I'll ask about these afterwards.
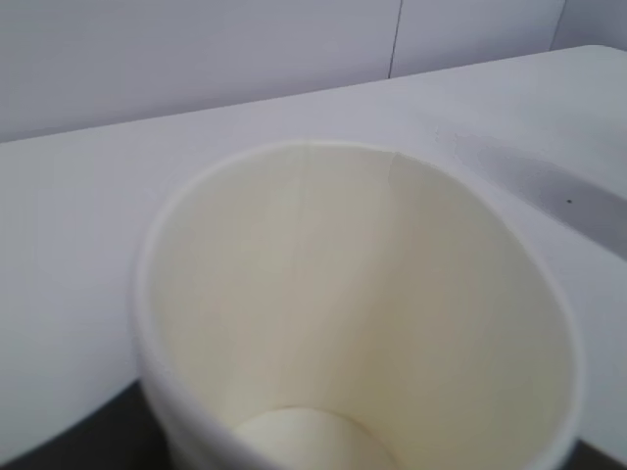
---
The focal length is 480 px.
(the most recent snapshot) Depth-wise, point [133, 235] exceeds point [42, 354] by 0.06 meters.
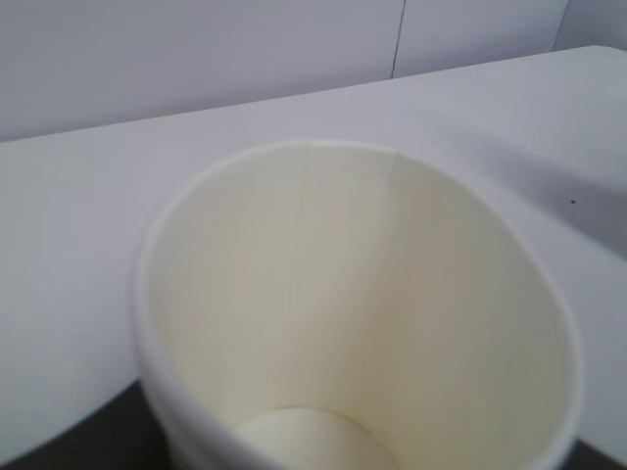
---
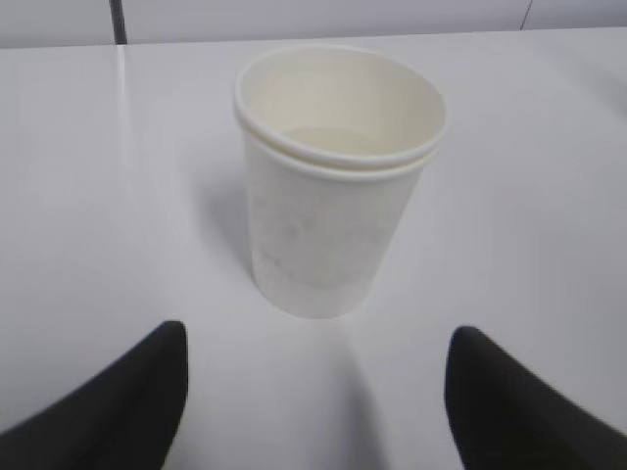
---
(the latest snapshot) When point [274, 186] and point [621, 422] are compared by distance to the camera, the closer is point [274, 186].
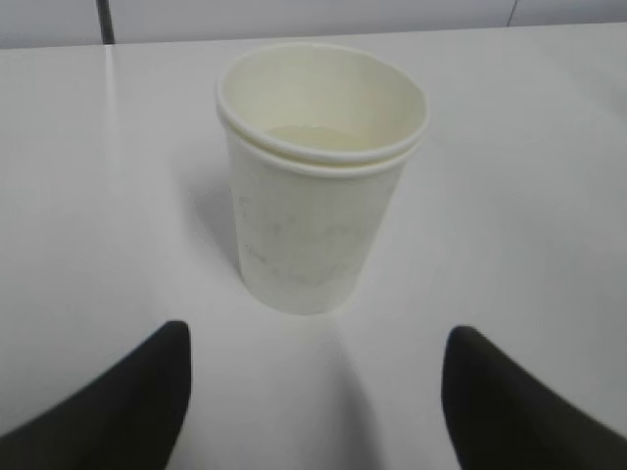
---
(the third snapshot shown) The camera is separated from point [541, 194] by 0.27 meters.
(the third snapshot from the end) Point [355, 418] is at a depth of 0.15 meters.
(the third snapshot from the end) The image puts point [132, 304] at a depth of 0.19 meters.
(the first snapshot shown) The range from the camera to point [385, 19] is 0.43 meters.
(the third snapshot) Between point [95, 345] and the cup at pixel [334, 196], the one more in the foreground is the cup at pixel [334, 196].
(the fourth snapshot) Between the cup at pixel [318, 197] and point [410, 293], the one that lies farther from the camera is point [410, 293].
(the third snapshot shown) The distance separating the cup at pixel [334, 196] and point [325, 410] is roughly 0.08 meters.
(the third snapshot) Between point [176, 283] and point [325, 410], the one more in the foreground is point [325, 410].
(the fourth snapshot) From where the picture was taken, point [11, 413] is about 0.15 meters away.
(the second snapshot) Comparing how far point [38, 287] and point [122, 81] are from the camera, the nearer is point [38, 287].
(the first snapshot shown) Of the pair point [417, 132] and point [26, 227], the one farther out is point [417, 132].
